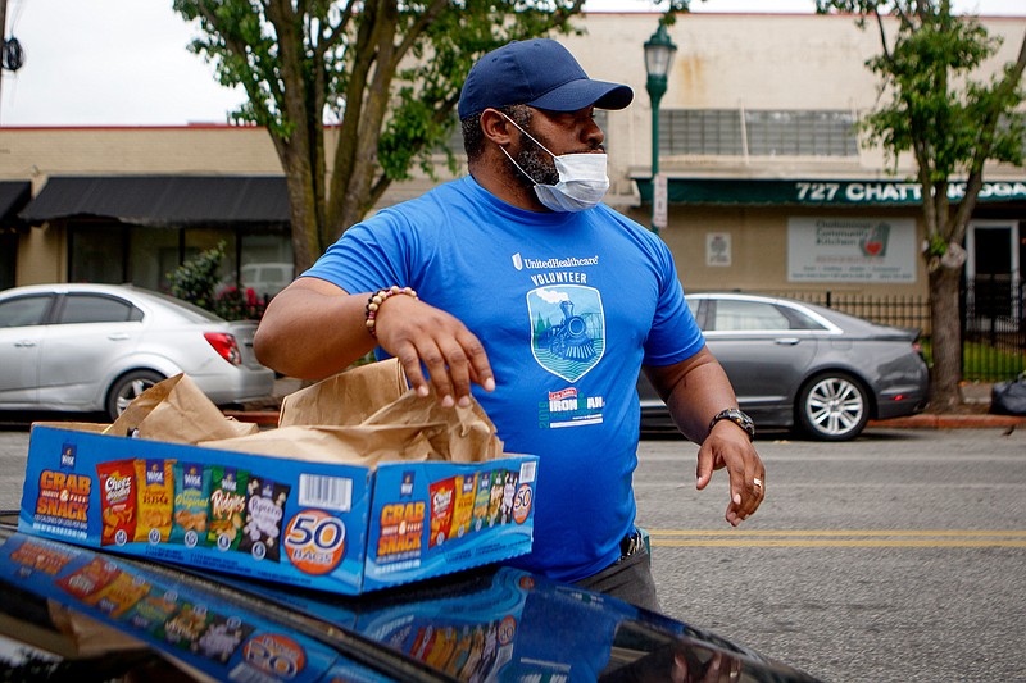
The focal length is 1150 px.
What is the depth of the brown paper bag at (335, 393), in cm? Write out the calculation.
Endpoints: (278, 426), (404, 374)
Physical size ≈ 25.3 cm
Size in the image = √((404 - 278)² + (426 - 374)²) = 136 px
Depth = focal length × physical size / size in the image = 1150 × 25.3 / 136 = 213.9 cm
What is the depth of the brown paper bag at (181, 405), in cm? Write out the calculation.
Endpoints: (120, 414), (258, 430)
Physical size ≈ 23.2 cm
Size in the image = √((258 - 120)² + (430 - 414)²) = 139 px
Depth = focal length × physical size / size in the image = 1150 × 23.2 / 139 = 191.9 cm
